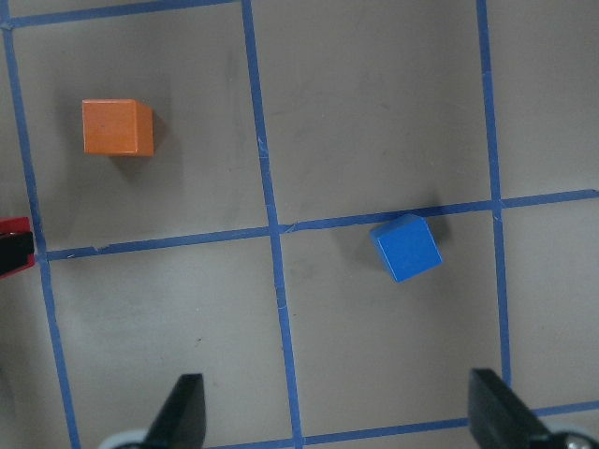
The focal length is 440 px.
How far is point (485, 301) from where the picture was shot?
0.471 m

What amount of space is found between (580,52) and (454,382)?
37.2cm

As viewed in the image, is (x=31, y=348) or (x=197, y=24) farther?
(x=31, y=348)

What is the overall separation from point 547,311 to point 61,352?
0.529 metres

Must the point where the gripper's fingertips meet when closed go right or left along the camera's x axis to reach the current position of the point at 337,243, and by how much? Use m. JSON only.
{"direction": "right", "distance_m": 0.026}

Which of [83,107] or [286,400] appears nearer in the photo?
[83,107]

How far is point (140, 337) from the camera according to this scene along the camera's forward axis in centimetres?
46.9

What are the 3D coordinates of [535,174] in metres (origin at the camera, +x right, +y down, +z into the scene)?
(0.247, -0.053, 0.458)

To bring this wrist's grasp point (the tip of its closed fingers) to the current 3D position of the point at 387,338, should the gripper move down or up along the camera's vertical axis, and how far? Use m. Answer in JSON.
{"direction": "down", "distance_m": 0.066}

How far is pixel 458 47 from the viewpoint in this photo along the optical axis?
44.3 centimetres

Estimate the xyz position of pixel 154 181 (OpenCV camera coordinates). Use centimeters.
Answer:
(-15.2, -4.5, 45.2)

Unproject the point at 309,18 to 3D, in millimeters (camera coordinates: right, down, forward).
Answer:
(8, -208, 438)

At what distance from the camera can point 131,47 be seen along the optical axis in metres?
0.438

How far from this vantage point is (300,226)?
460mm

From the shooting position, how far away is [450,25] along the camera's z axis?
441 mm

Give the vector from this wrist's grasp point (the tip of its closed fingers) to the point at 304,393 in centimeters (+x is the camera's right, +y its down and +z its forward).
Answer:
(-0.8, 12.8, 31.8)

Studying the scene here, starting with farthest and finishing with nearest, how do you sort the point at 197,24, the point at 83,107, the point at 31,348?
the point at 31,348 > the point at 197,24 > the point at 83,107

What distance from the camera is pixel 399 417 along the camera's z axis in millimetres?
483

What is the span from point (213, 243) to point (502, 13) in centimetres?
37.9

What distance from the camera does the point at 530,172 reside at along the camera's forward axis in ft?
1.500

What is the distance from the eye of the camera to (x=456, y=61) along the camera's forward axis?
0.445 m

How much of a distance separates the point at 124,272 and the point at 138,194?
8.5cm

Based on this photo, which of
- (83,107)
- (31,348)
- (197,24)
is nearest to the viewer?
(83,107)

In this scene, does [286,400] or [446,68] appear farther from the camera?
[286,400]

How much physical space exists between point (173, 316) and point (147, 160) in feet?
0.550

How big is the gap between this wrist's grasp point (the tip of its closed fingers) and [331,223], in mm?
306

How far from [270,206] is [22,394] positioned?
1.118 feet
